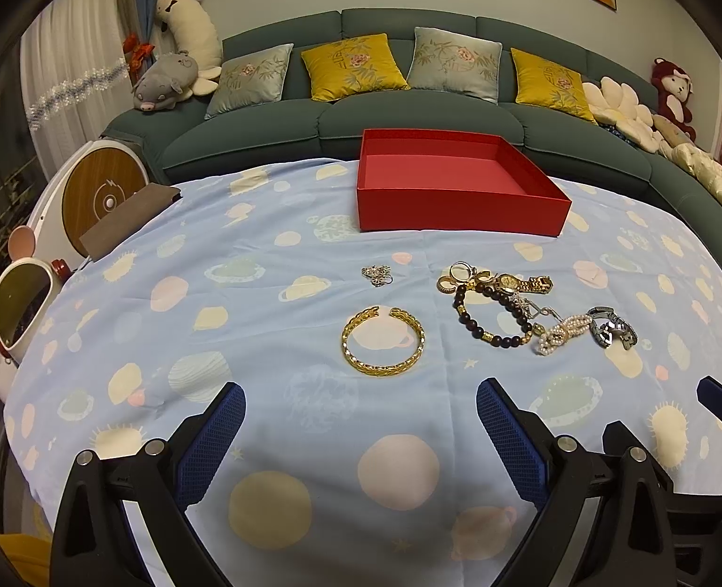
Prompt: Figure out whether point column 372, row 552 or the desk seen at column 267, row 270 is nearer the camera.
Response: point column 372, row 552

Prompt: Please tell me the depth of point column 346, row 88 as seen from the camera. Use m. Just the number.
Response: 0.989

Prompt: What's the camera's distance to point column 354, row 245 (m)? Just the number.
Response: 0.284

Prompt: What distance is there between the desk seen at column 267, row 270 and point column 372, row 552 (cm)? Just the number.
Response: 24.3

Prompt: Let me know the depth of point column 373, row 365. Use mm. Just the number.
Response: 191

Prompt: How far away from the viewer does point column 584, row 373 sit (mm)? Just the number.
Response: 167

